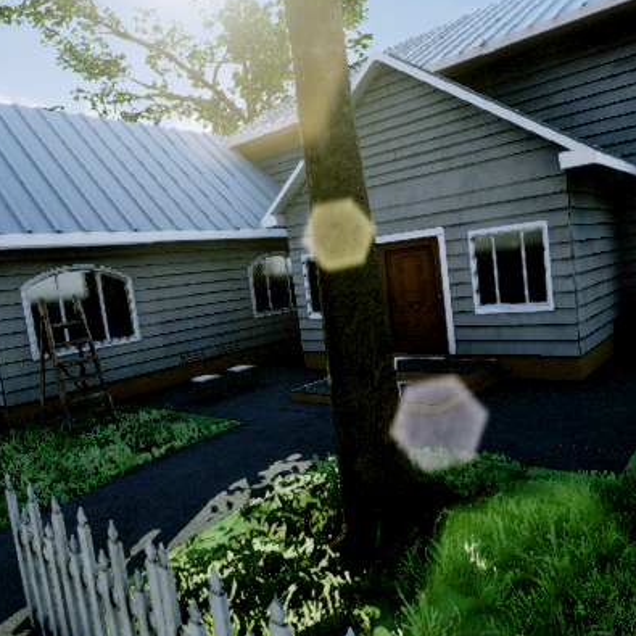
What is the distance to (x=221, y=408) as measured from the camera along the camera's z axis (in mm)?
9253

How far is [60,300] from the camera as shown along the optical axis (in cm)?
1032

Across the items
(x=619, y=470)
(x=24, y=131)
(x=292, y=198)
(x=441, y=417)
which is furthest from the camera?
(x=24, y=131)

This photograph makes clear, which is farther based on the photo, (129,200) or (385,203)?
(129,200)

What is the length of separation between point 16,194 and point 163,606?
9.70m

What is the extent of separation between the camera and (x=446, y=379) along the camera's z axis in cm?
802

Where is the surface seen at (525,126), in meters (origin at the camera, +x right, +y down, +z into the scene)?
(3.07, -2.82, 7.22)

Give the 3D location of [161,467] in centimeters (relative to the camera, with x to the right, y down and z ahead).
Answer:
(-189, 186, 673)

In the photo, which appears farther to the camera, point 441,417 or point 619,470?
point 441,417

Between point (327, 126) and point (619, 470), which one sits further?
point (619, 470)

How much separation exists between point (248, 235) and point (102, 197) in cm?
320

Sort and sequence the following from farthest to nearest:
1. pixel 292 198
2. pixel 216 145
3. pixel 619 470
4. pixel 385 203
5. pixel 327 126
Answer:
pixel 216 145 > pixel 292 198 > pixel 385 203 > pixel 619 470 > pixel 327 126

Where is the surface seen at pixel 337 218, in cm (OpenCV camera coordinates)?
(17, -77, 395)

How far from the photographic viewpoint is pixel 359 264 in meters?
3.97

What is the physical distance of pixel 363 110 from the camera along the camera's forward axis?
9553 mm

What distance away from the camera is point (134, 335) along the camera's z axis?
11299 mm

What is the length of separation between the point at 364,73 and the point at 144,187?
5.80m

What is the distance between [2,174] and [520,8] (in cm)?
1153

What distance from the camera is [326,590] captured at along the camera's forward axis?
3.47 metres

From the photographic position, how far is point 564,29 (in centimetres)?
918

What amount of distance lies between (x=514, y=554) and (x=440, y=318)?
5.86m

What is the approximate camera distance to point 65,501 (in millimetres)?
6187

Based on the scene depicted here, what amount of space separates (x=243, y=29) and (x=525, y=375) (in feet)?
62.0
